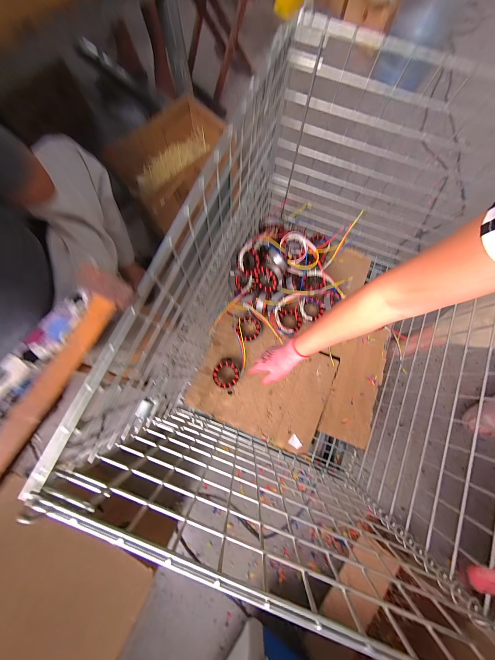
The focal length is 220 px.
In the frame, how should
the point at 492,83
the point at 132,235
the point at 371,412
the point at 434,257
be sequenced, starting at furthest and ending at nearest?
the point at 132,235 → the point at 371,412 → the point at 492,83 → the point at 434,257

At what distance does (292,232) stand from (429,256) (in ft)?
1.62

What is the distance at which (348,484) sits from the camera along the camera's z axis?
636mm

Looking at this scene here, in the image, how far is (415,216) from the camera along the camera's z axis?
23.53 inches

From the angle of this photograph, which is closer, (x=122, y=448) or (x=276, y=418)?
(x=122, y=448)

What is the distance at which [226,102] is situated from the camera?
1067 millimetres

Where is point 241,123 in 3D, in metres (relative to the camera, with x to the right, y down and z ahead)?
(-0.010, -0.331, 0.347)

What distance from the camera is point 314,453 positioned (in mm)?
689

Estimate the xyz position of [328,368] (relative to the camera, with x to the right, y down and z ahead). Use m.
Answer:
(0.274, 0.131, 0.735)

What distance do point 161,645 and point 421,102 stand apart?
1.50m

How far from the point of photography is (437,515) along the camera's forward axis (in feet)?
1.31

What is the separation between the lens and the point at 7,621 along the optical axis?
1.134ft

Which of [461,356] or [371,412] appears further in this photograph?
[371,412]

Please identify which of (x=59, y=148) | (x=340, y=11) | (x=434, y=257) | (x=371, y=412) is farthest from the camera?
(x=340, y=11)

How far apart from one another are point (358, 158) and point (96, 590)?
1.07 meters

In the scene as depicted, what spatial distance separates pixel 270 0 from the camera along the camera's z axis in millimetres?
1226

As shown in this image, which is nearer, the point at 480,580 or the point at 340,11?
the point at 480,580

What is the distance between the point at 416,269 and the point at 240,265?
0.44m

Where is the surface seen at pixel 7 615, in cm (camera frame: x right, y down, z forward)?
(-39.0, 46.4, 35.2)

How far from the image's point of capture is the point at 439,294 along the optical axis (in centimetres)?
24.2

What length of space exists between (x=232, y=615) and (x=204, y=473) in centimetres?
45.7

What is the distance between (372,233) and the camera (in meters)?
0.71

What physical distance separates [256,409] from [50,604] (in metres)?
0.55
